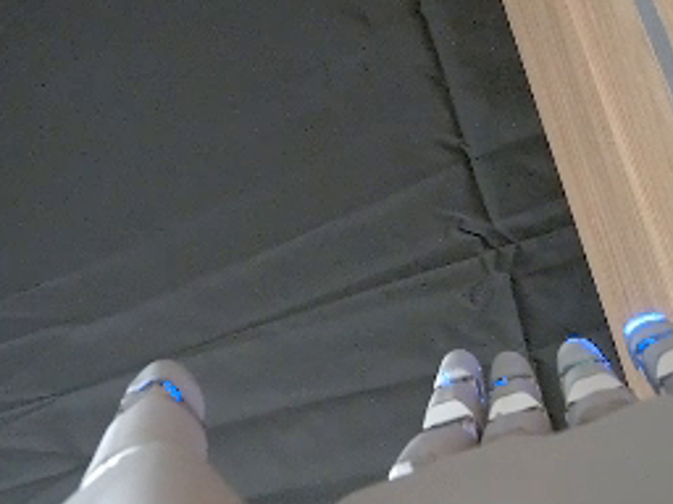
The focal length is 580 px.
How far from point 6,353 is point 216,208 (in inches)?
14.67

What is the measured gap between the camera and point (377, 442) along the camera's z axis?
636mm

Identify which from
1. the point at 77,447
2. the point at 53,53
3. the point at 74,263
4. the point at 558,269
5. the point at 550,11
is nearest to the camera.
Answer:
the point at 550,11

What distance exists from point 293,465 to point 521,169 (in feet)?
1.323

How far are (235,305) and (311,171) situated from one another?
185mm

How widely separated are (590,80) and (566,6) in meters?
0.050

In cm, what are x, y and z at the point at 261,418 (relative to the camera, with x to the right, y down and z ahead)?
(-9.0, 18.6, 69.4)

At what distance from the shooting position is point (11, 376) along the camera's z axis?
82.9cm

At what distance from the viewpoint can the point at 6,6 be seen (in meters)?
1.057

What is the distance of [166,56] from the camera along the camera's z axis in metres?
0.887

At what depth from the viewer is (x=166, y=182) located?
32.67 inches

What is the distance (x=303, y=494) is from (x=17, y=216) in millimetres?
607

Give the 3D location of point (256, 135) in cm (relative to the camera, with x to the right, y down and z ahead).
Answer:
(-10.7, -14.2, 79.5)

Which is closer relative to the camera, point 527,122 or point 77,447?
point 527,122

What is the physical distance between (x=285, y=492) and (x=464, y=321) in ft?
0.897

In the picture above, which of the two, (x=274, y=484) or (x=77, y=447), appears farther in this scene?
(x=77, y=447)

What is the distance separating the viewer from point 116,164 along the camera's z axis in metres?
0.871

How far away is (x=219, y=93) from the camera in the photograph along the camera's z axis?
0.834 meters

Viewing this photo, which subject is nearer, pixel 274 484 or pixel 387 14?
pixel 274 484

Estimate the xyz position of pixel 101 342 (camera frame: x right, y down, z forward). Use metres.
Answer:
(-0.321, 0.116, 0.798)

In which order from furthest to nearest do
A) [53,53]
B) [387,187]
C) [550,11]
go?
[53,53]
[387,187]
[550,11]

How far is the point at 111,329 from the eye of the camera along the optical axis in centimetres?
79.7

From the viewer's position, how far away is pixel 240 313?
737 millimetres
